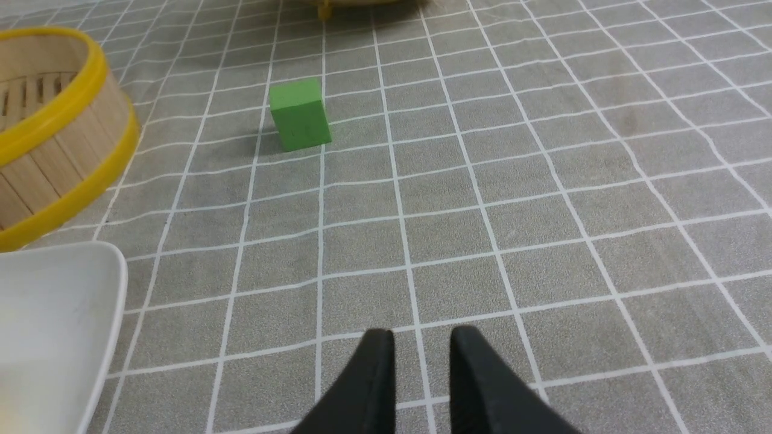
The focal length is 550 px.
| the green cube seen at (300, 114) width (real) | 3.5 centimeters |
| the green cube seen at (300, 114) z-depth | 37.3 centimeters |
